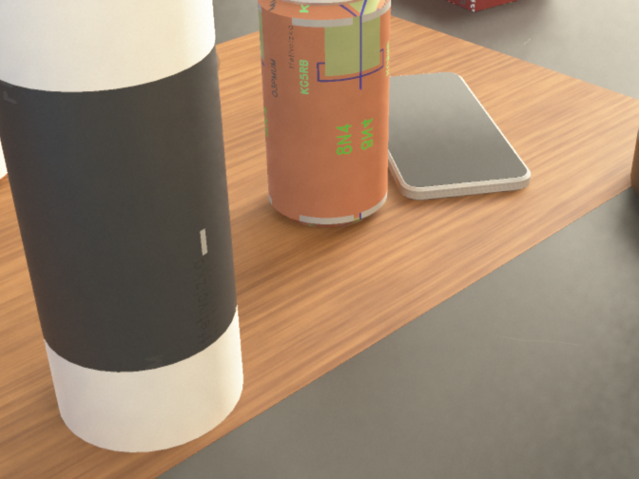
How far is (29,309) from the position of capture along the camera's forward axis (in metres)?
0.46

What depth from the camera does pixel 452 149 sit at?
56.6cm

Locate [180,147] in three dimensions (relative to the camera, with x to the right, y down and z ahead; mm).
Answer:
(-45, -30, 320)

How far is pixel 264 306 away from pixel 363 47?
129 millimetres

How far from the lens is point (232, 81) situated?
0.68m

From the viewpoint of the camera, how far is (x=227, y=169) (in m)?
0.57

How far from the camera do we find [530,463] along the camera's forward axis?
369mm

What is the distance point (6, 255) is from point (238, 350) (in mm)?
166

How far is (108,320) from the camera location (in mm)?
344

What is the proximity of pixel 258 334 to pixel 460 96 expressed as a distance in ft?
0.85

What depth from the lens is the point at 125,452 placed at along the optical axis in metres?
0.38

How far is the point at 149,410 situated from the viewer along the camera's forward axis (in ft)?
1.21

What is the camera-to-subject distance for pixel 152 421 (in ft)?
1.22

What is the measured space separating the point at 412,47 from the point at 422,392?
38.0 cm

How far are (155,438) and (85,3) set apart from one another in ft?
0.56

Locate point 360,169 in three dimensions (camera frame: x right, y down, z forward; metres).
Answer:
(0.021, -0.035, 0.492)

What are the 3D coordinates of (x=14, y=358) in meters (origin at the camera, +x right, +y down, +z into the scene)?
(-0.132, 0.052, 0.428)
